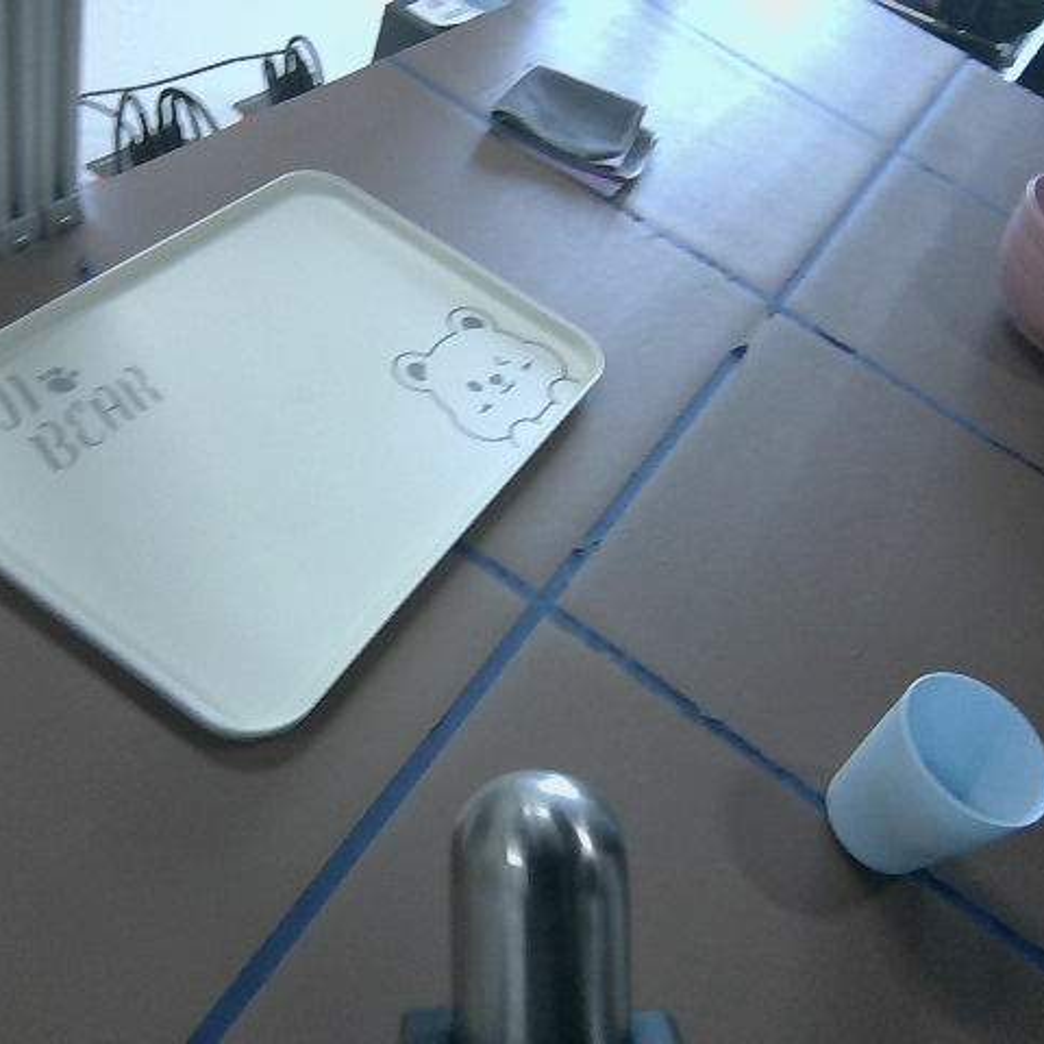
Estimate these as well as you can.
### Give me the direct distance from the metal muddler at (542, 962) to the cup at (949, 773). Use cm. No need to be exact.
41 centimeters

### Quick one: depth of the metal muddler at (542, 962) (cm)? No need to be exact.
14 centimeters

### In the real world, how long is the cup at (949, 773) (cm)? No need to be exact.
10 centimeters

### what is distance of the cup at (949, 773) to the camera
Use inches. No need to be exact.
19 inches

